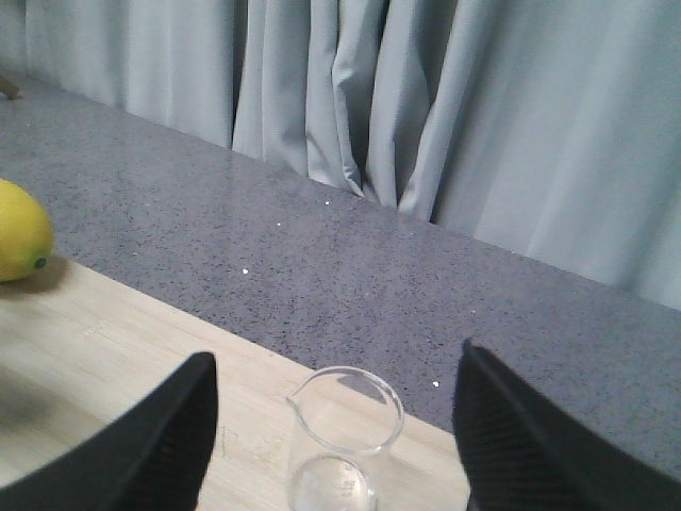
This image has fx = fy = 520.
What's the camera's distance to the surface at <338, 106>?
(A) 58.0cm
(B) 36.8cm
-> (A) 58.0cm
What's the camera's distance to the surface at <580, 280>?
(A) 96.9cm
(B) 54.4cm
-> (B) 54.4cm
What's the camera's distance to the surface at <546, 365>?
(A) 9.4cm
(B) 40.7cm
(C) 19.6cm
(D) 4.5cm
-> (B) 40.7cm
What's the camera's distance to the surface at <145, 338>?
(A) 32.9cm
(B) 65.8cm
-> (A) 32.9cm
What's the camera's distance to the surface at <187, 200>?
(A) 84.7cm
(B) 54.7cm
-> (B) 54.7cm
